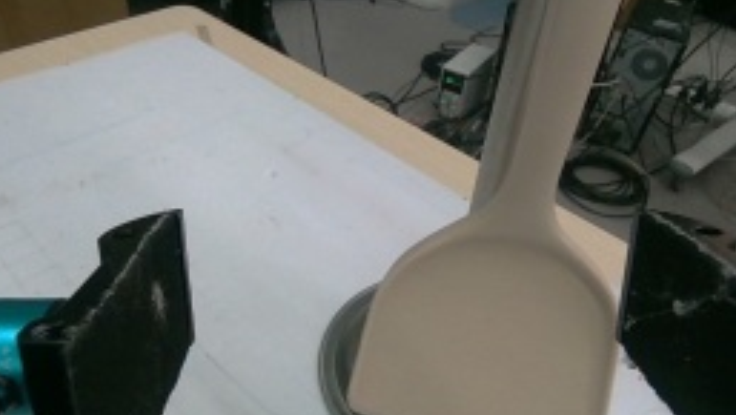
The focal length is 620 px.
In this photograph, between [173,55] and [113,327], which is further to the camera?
[173,55]

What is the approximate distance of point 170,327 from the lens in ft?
0.31

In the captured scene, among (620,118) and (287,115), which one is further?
(620,118)

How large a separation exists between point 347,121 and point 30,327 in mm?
504

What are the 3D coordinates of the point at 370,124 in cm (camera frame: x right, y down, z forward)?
(0.2, -7.4, 56.1)

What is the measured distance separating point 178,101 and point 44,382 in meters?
0.53

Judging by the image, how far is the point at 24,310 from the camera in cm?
7.6

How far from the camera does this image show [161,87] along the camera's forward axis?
58.0 centimetres

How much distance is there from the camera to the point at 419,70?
2.07 metres

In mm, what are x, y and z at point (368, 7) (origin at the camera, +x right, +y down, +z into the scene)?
(-2, -781, 2452)

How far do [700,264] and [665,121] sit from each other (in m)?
2.01

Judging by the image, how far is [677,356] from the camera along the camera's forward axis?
0.09 metres

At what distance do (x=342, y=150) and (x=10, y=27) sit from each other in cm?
162.8

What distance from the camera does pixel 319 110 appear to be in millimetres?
567

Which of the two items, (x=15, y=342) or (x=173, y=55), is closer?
(x=15, y=342)

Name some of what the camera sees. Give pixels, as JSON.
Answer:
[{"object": "beige spatula", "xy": [494, 324]}]

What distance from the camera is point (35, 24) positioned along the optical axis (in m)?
1.76

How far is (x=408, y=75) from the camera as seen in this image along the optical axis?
2.03m
